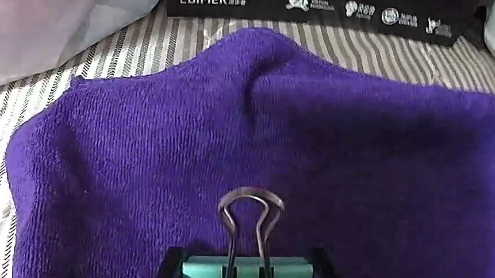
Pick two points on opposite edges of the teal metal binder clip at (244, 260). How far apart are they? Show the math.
True size ≈ 3.9 cm
Edge pixels: (185, 260), (307, 260)
Apparent size = 307 - 185 = 122 px
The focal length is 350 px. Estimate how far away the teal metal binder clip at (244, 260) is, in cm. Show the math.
Depth = focal length · true size / apparent size = 350 · 3.9 / 122 = 11.2 cm
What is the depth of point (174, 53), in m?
0.187
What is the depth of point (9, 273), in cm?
11.9
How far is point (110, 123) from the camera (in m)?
0.118
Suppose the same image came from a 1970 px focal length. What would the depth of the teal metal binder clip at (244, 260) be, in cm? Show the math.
Depth = focal length · true size / apparent size = 1970 · 3.9 / 122 = 63.0 cm
